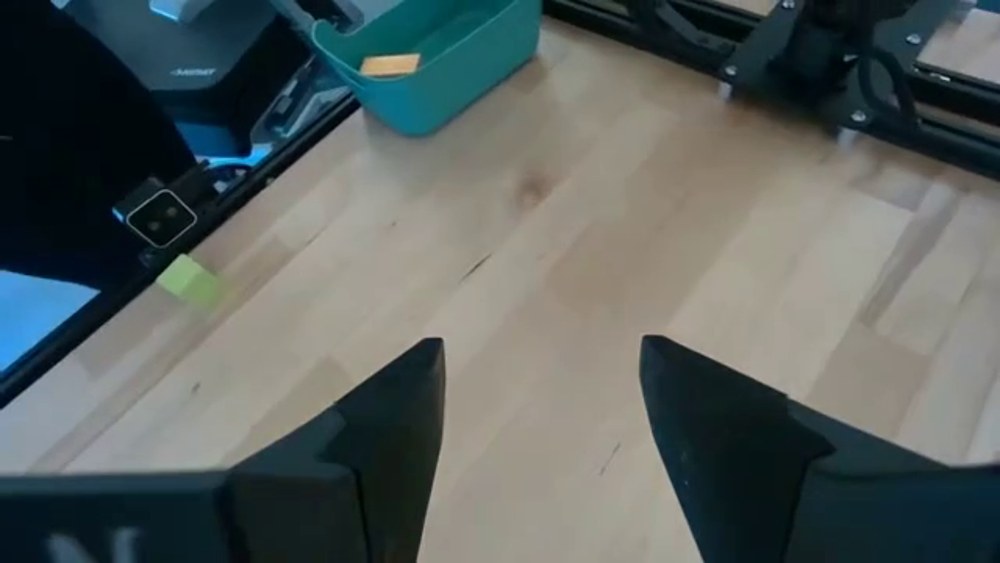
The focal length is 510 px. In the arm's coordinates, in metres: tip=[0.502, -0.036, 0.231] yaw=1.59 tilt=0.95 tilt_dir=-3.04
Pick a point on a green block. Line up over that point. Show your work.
Green block: pixel (185, 279)
Spot straight below the gripper: (563, 521)
Gap right in the picture ≈ -0.291 m
Gap up in the picture ≈ 0.178 m
Picture right, in the arm's axes = (cos(yaw), sin(yaw)) = (cos(1.59), sin(1.59)) = (-0.019, 1.000)
Picture up, in the arm's axes = (-sin(yaw), cos(yaw)) = (-1.000, -0.019)
Move = gap right × picture right + gap up × picture up = -0.291 × (-0.019, 1.000) + 0.178 × (-1.000, -0.019) = (-0.172, -0.294) m
Target = tip + move = (0.502, -0.036) + (-0.172, -0.294) = (0.330, -0.330) m
Distance to move = √((-0.172)² + (-0.294)²) = 0.341 m
Lined up before the move (within 0.02 m)? 0.341 ≥ 0.02, so no
